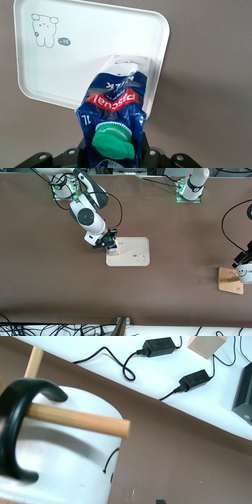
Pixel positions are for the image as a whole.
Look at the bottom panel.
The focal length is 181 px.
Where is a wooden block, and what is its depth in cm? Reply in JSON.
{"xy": [207, 339], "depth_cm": 64.0}
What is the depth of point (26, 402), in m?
0.09
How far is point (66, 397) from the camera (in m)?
0.13
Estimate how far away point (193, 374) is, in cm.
60.7
